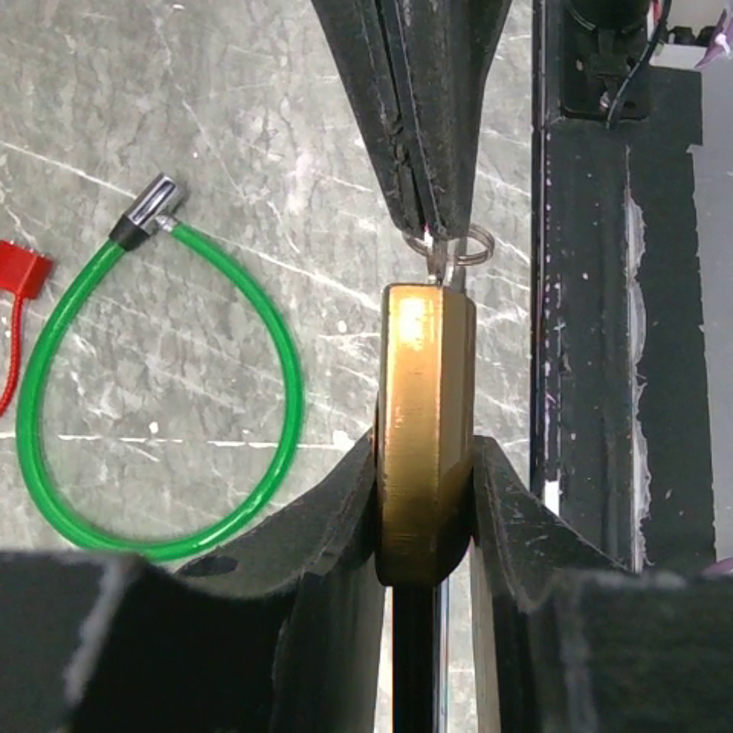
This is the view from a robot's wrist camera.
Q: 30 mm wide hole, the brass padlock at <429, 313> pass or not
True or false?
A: true
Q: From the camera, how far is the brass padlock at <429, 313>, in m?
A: 0.097
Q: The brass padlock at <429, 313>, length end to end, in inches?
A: 1.8
